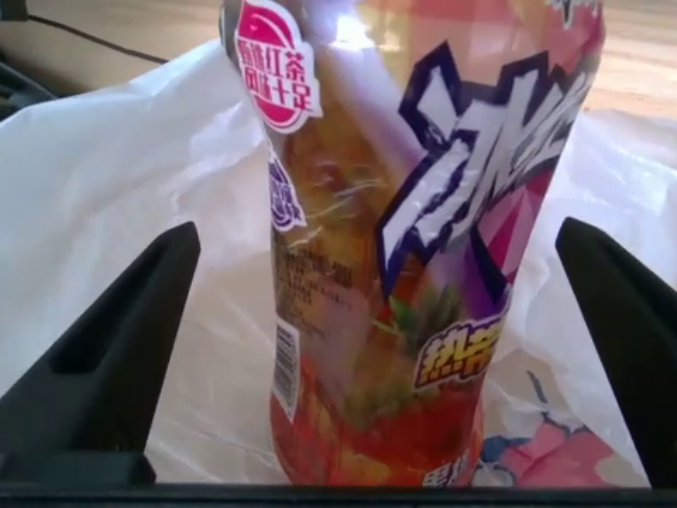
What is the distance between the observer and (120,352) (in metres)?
0.079

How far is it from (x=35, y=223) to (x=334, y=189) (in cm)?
7.0

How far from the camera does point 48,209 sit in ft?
0.337

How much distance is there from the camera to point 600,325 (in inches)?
4.04

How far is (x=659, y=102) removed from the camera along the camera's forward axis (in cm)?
29.0

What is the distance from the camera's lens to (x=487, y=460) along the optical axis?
6.11 inches

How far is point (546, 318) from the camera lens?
6.69 inches

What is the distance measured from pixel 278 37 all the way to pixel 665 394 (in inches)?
3.44

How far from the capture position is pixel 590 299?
0.107m

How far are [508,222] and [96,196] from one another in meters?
0.095

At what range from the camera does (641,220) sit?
16.1 cm

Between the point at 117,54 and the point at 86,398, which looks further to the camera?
the point at 117,54

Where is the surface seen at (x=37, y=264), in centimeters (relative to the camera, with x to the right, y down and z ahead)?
(-6.8, 0.2, 10.4)

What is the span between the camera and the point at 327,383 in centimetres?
10.5

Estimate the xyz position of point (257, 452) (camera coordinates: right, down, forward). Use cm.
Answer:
(-2.8, 6.8, 15.8)

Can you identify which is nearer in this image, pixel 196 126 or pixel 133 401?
pixel 133 401

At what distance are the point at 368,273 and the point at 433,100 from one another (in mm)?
32

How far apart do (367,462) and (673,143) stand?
0.510 ft

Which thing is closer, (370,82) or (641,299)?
(370,82)

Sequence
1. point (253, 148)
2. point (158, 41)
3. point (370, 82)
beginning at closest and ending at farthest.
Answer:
point (370, 82) < point (253, 148) < point (158, 41)

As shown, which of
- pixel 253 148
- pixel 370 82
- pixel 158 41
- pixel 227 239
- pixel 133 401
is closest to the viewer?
pixel 370 82

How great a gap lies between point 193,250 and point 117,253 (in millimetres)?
24

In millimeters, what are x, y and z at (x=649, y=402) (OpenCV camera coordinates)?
(58, 28, 85)
